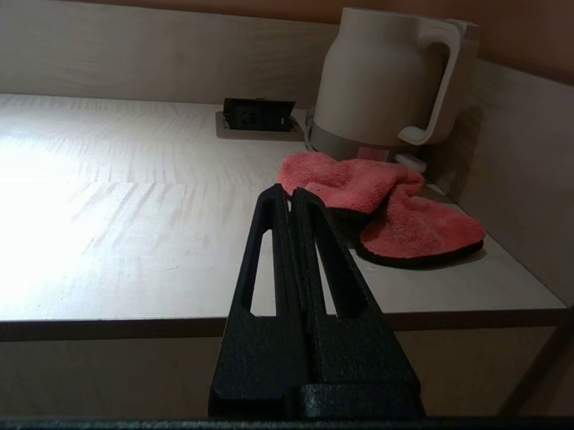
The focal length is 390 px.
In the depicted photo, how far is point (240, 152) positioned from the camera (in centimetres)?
52.6

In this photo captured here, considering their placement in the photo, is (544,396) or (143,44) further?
(143,44)

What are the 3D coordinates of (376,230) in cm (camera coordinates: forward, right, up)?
(36.3, 8.2, -1.4)

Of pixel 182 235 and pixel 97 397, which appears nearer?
pixel 97 397

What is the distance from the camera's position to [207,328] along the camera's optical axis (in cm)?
26.8

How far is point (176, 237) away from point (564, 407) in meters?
0.378

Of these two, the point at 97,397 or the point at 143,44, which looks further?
the point at 143,44

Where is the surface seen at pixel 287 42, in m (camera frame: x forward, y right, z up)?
(0.673, 0.000, 0.302)

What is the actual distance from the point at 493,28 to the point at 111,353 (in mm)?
492

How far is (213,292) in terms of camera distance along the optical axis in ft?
0.943

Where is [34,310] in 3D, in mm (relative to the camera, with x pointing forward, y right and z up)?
(247, -170, -65)

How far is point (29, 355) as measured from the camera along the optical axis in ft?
0.825

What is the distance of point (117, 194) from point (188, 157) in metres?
0.125

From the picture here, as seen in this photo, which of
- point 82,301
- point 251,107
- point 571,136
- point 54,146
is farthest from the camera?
point 251,107

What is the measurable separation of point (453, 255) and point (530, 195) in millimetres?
88

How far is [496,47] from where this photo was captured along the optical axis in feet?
1.404

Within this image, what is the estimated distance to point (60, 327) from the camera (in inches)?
9.67

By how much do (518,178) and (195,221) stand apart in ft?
1.020

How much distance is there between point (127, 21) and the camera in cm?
61.1

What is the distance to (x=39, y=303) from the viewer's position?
9.99 inches

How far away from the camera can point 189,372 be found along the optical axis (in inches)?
11.31

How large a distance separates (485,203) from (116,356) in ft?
1.258

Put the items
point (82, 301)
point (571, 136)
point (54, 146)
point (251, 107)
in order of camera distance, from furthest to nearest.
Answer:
point (251, 107) > point (54, 146) > point (571, 136) > point (82, 301)
